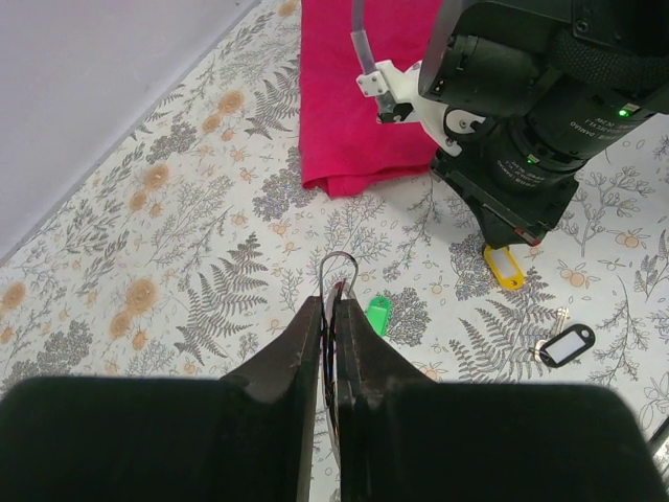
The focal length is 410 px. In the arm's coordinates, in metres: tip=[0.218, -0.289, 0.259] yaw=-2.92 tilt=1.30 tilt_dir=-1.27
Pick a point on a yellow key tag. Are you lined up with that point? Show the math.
Yellow key tag: pixel (500, 260)
Where the gripper would land if lowered vertically: (402, 381)
Gap right in the picture: about 0.098 m
Gap up in the picture: about 0.104 m
Picture right, in the arm's axes = (cos(yaw), sin(yaw)) = (cos(-2.92), sin(-2.92)) = (-0.976, -0.220)
Picture up, in the arm's axes = (-sin(yaw), cos(yaw)) = (0.220, -0.976)
Move = gap right * picture right + gap up * picture up = 0.098 * (-0.976, -0.220) + 0.104 * (0.220, -0.976) = (-0.073, -0.123) m
New position = tip + move = (0.218, -0.289) + (-0.073, -0.123) = (0.145, -0.412) m
Length of the move = sqrt((-0.073)^2 + (-0.123)^2) = 0.143 m
Lined up (within 0.02 m)? 0.143 >= 0.02, so no
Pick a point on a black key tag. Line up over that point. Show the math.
Black key tag: pixel (575, 340)
Where the gripper would land if lowered vertically: (402, 381)
Gap right in the picture: about 0.148 m
Gap up in the picture: about 0.027 m
Picture right, in the arm's axes = (cos(yaw), sin(yaw)) = (cos(-2.92), sin(-2.92)) = (-0.976, -0.220)
Picture up, in the arm's axes = (-sin(yaw), cos(yaw)) = (0.220, -0.976)
Move = gap right * picture right + gap up * picture up = 0.148 * (-0.976, -0.220) + 0.027 * (0.220, -0.976) = (-0.139, -0.059) m
New position = tip + move = (0.218, -0.289) + (-0.139, -0.059) = (0.079, -0.348) m
Length of the move = sqrt((-0.139)^2 + (-0.059)^2) = 0.151 m
Lined up before moving (within 0.02 m)? 0.151 >= 0.02, so no
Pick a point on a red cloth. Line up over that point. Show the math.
Red cloth: pixel (351, 152)
Where the gripper would land if lowered vertically: (402, 381)
Gap right in the picture: about -0.037 m
Gap up in the picture: about 0.239 m
Picture right, in the arm's axes = (cos(yaw), sin(yaw)) = (cos(-2.92), sin(-2.92)) = (-0.976, -0.220)
Picture up, in the arm's axes = (-sin(yaw), cos(yaw)) = (0.220, -0.976)
Move = gap right * picture right + gap up * picture up = -0.037 * (-0.976, -0.220) + 0.239 * (0.220, -0.976) = (0.089, -0.225) m
New position = tip + move = (0.218, -0.289) + (0.089, -0.225) = (0.307, -0.514) m
Length of the move = sqrt(0.089^2 + (-0.225)^2) = 0.242 m
Lined up before moving (within 0.02 m)? 0.242 >= 0.02, so no
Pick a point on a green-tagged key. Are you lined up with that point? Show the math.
Green-tagged key: pixel (377, 313)
Where the gripper would land if lowered vertically: (402, 381)
Gap right in the picture: about -0.019 m
Gap up in the picture: about 0.064 m
Picture right, in the arm's axes = (cos(yaw), sin(yaw)) = (cos(-2.92), sin(-2.92)) = (-0.976, -0.220)
Picture up, in the arm's axes = (-sin(yaw), cos(yaw)) = (0.220, -0.976)
Move = gap right * picture right + gap up * picture up = -0.019 * (-0.976, -0.220) + 0.064 * (0.220, -0.976) = (0.033, -0.058) m
New position = tip + move = (0.218, -0.289) + (0.033, -0.058) = (0.251, -0.347) m
Length of the move = sqrt(0.033^2 + (-0.058)^2) = 0.067 m
Lined up (within 0.02 m)? 0.067 >= 0.02, so no
